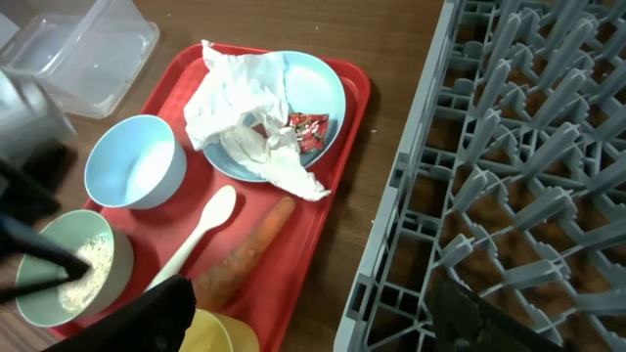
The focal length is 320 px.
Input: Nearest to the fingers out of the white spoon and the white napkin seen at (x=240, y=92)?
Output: The white spoon.
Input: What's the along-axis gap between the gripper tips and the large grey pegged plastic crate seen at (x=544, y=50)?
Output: 0.30 m.
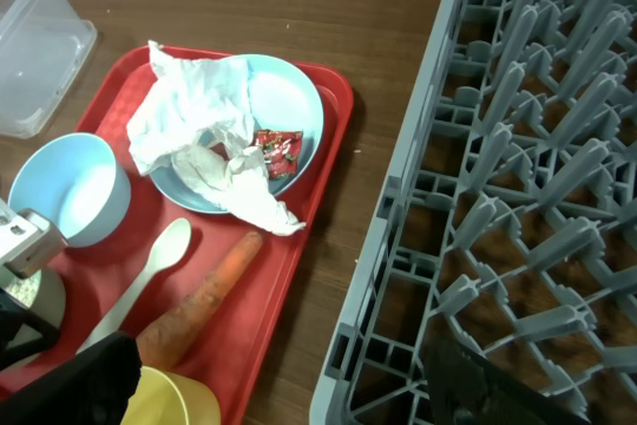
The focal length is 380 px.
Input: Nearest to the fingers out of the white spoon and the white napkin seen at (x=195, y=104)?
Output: The white spoon.
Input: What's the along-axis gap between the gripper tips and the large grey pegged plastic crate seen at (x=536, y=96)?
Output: 0.25 m.
